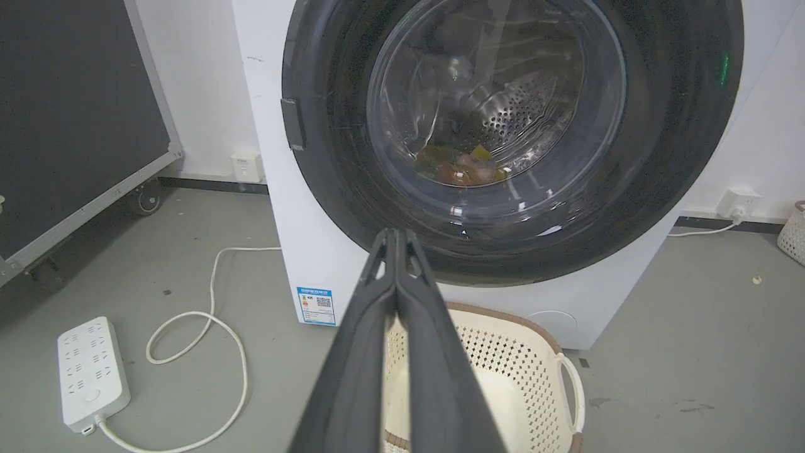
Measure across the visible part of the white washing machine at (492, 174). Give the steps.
Physical size ≈ 55.0 cm
Edge pixels: (266, 174), (698, 174)
Apparent size = 698 - 266 = 432 px
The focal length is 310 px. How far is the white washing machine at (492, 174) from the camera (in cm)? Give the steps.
Distance = focal length · physical size / apparent size = 310 · 55.0 / 432 = 39.5 cm
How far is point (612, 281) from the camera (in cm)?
50.7
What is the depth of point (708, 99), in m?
0.30
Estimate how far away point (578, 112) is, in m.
0.39
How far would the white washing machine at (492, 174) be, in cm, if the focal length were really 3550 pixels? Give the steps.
Distance = focal length · physical size / apparent size = 3550 · 55.0 / 432 = 452.0 cm
